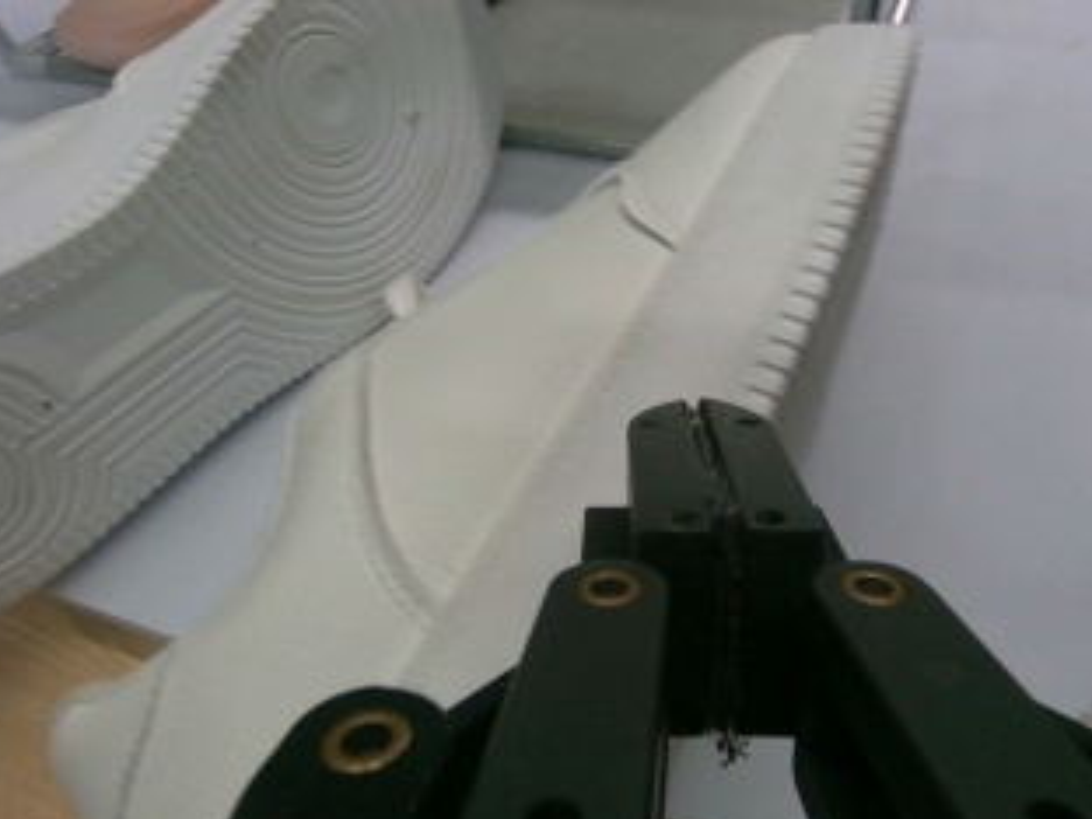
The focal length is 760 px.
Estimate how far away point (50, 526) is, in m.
0.212
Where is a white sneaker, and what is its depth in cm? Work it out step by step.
Pixel: (148, 253)
Opposite edges: (36, 124), (250, 405)
Apparent size = √((250 − 36)² + (405 − 124)²) = 353 px
Actual size ≈ 10.7 cm
Depth = focal length × actual size / apparent size = 760 × 10.7 / 353 = 23.0 cm
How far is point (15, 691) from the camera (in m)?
0.214
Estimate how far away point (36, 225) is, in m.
0.195
